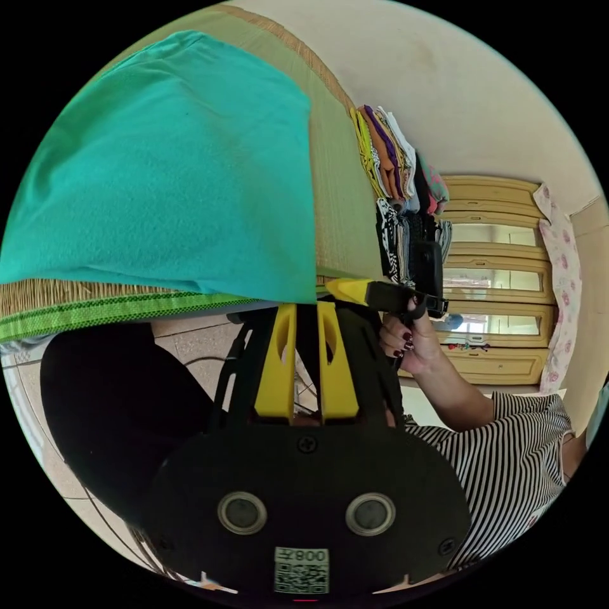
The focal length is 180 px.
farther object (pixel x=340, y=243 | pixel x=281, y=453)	Pixel x=340, y=243
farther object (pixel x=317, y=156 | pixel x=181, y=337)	Pixel x=181, y=337
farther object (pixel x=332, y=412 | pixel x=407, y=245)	Pixel x=407, y=245
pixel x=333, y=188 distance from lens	13.8 in
